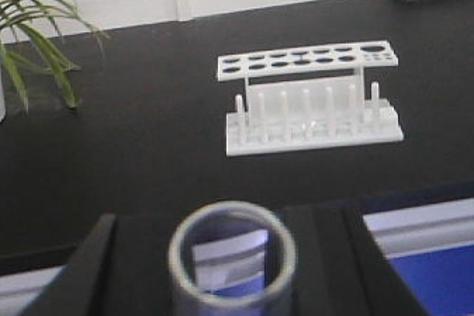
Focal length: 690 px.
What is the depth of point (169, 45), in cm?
125.7
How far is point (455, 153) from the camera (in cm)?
80.7
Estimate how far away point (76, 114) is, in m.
1.024
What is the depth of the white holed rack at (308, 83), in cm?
89.5
